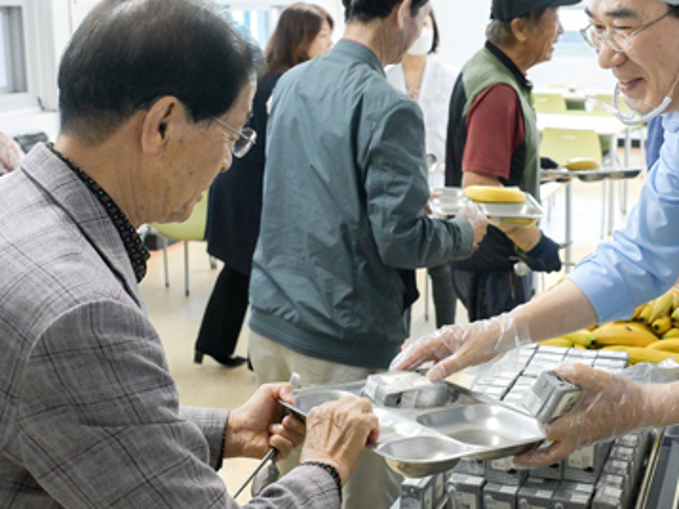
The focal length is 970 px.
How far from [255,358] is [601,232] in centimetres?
484

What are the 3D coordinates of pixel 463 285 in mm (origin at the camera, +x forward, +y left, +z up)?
(2946, -377, -96)

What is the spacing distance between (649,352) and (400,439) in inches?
45.8

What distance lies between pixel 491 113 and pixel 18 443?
1.90 m

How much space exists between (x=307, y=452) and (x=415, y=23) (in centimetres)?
125

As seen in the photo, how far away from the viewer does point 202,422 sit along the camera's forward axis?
4.65ft

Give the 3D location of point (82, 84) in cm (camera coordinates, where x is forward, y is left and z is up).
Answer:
(106, 26, 18)

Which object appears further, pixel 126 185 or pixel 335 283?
pixel 335 283

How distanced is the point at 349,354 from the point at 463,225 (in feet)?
1.26

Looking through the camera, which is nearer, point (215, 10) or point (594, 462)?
point (215, 10)

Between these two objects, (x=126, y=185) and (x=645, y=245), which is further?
(x=645, y=245)

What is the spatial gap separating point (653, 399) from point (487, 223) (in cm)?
123

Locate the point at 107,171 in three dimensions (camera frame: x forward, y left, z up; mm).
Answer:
(1094, 243, 90)

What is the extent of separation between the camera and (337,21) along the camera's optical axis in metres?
9.51

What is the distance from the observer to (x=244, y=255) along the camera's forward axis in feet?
11.8

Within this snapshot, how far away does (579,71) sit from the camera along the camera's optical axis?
38.4 feet

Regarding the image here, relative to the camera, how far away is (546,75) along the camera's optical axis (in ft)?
39.1

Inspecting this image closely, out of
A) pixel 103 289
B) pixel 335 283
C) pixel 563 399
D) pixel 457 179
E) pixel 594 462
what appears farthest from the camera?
pixel 457 179

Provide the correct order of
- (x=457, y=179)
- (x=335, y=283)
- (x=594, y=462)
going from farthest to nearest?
1. (x=457, y=179)
2. (x=335, y=283)
3. (x=594, y=462)

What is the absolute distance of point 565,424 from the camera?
49.0 inches

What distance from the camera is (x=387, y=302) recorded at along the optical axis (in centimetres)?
219

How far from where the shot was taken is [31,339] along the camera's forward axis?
0.96 m

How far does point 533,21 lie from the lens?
2.69 m
